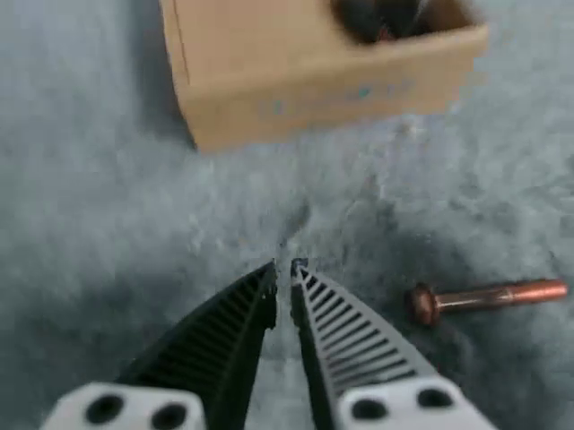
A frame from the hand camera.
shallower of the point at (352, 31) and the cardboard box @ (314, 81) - The cardboard box @ (314, 81)
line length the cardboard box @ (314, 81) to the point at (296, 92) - 10 mm
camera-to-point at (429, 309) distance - 182 mm
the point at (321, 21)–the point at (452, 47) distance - 117 mm
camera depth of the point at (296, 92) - 188 mm
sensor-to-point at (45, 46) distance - 270 mm
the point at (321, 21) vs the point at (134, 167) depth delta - 50 mm
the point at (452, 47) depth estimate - 188 mm
